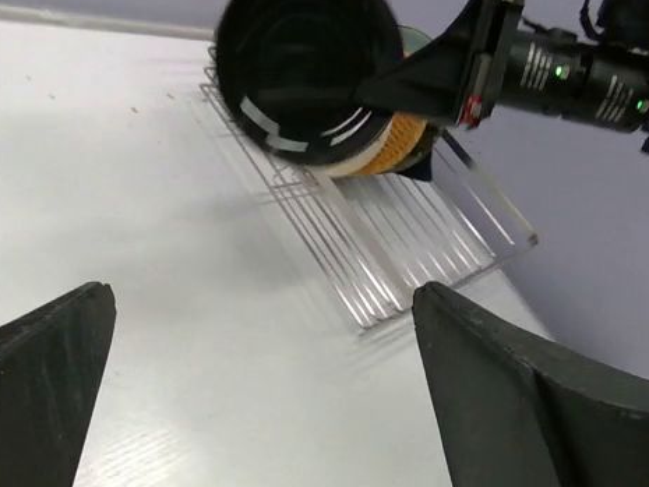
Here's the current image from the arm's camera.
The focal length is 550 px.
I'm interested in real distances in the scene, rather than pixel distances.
(1) What is the distance between the spot at <11, 445> and the spot at <66, 161>, measured point to point? Use a full sentence.
Solution: The straight-line distance between the spot at <11, 445> and the spot at <66, 161> is 0.477m.
(2) From the camera, how far is the spot at <489, 163>? Use a full sentence.
Solution: Measured from the camera, the spot at <489, 163> is 0.899m away.
(3) Is the spot at <568, 254> farther from the camera than the spot at <264, 463>, or is it the other way around? Use a full sentence.
Solution: Between the spot at <568, 254> and the spot at <264, 463>, the one lying at greater depth is the spot at <568, 254>.
(4) Which is the more distant of the spot at <11, 445> and the spot at <101, 210>? Use a full sentence.
Solution: Of the spot at <11, 445> and the spot at <101, 210>, the camera is farther from the spot at <101, 210>.
(5) What distance is the spot at <465, 274> from the camera at? Use a full sentence.
Solution: The spot at <465, 274> sits 0.790m from the camera.
